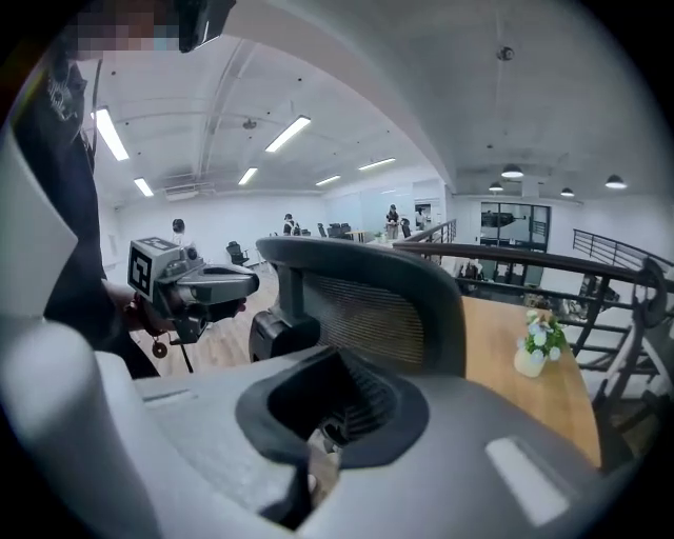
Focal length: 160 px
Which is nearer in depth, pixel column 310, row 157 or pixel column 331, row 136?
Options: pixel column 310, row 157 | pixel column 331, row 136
pixel column 331, row 136
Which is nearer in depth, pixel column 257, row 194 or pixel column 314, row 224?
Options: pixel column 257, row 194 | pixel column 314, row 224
pixel column 257, row 194
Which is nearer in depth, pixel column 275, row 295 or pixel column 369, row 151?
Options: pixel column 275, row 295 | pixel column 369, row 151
pixel column 275, row 295
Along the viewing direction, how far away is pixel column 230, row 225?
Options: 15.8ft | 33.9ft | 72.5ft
15.8ft
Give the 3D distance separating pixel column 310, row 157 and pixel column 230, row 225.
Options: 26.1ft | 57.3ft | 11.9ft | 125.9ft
11.9ft
